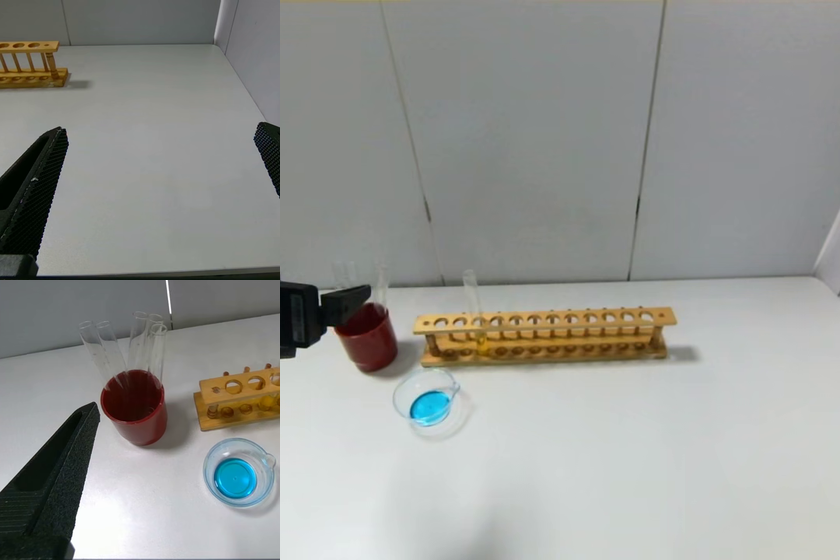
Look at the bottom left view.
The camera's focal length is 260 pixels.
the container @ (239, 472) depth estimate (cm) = 35.5
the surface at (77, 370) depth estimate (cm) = 50.5
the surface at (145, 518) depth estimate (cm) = 35.7
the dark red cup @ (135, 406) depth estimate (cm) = 40.1
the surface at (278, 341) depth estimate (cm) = 44.4
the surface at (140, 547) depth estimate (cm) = 34.2
